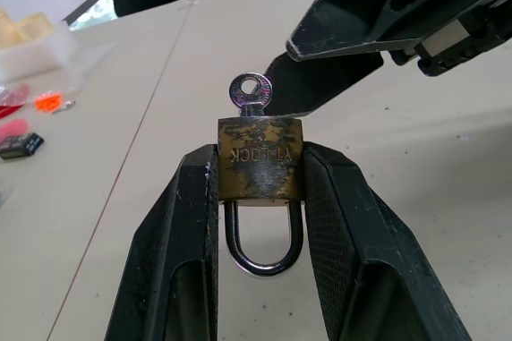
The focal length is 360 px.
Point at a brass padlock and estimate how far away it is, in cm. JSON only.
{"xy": [260, 148], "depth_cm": 9.1}
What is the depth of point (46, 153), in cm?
38.2
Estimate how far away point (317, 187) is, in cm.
8.1
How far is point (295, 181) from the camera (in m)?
0.090
